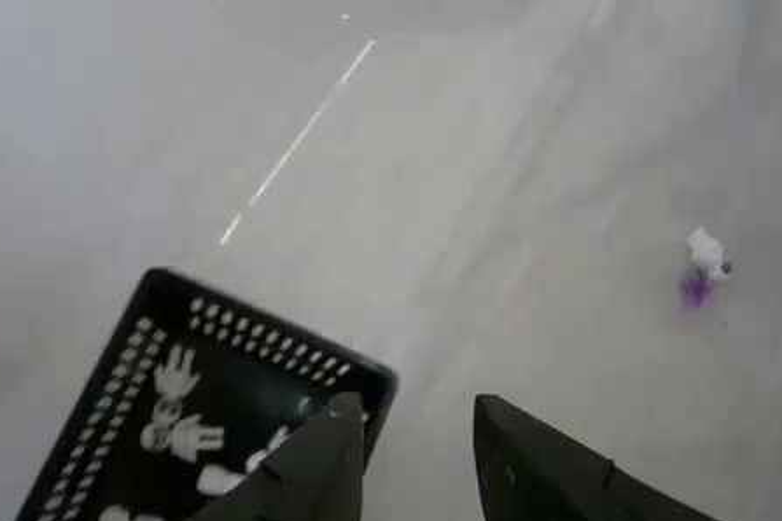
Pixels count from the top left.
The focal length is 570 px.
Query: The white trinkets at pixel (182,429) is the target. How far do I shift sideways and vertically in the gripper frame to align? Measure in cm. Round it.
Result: It's 9cm to the left and 8cm down.
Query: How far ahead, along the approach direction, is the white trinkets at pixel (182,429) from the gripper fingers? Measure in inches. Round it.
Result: 5in.
